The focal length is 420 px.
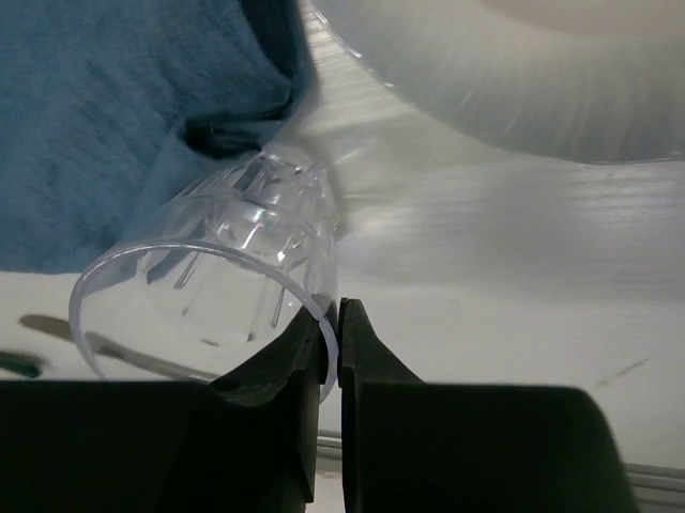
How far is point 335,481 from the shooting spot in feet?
1.090

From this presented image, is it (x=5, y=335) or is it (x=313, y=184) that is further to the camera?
(x=5, y=335)

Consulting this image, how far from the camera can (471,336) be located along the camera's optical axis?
0.716 feet

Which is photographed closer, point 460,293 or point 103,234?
point 460,293

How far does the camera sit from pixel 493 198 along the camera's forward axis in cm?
17.4

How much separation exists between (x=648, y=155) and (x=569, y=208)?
0.103 ft

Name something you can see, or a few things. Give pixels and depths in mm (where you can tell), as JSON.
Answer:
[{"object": "white plate", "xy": [503, 75], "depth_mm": 148}, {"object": "clear cup", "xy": [214, 267]}]

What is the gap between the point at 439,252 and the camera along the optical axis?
7.73 inches

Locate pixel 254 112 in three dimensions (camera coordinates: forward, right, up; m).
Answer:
(0.180, -0.042, 0.061)

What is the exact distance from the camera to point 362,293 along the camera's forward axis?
0.224 m

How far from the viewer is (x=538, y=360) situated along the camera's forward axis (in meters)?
0.214

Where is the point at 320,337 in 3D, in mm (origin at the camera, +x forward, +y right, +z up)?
(119, -9, -24)

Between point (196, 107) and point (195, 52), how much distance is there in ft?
0.076

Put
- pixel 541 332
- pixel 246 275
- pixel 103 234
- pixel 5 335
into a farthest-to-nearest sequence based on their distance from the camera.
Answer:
pixel 5 335, pixel 103 234, pixel 246 275, pixel 541 332

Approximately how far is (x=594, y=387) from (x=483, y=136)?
0.478 feet

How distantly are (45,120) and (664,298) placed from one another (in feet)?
1.015

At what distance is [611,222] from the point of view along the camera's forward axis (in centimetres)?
16.5

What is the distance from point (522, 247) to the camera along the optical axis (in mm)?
183
